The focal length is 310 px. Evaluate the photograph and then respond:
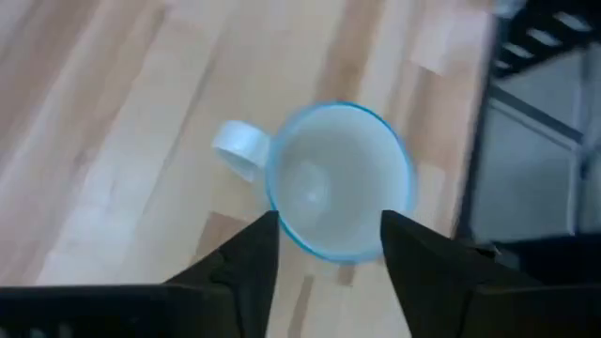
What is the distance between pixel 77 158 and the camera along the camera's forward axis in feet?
0.72

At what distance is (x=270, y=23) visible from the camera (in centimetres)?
28.4

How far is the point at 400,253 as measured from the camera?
3.48 inches

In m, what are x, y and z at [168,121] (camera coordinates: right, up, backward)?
(-0.108, 0.041, -0.243)

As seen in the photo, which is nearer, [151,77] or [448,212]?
[151,77]

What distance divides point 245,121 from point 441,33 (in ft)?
0.87

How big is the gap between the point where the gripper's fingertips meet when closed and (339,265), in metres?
0.18

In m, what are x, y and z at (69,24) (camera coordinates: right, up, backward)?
(-0.176, 0.111, -0.227)

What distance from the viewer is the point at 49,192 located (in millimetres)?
211

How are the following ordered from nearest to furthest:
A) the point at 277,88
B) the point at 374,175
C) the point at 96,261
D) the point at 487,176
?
the point at 374,175 < the point at 96,261 < the point at 277,88 < the point at 487,176

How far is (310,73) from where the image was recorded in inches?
11.50

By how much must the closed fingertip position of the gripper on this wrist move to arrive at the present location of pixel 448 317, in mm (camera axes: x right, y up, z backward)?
(22, -13, 44)

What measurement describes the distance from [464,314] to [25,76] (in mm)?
292

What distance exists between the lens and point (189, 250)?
23.8 cm

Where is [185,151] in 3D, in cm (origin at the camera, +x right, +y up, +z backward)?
(-9.5, 1.7, -24.5)

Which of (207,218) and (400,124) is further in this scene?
(400,124)

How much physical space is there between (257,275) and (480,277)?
0.159 ft

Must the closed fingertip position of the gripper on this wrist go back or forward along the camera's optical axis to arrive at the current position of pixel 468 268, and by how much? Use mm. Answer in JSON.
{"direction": "back", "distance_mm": 46}

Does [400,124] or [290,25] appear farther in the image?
[400,124]

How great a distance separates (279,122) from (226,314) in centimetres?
23.3

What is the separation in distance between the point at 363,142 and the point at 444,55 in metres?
0.25

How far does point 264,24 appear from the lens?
0.28 m

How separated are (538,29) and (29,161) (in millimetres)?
705

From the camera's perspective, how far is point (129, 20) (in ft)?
0.79

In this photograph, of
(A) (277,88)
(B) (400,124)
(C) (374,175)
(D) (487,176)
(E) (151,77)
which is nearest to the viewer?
(C) (374,175)

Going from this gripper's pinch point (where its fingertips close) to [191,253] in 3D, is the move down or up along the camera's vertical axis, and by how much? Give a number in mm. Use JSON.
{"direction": "down", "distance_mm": 45}

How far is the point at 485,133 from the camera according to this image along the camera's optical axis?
0.37 m
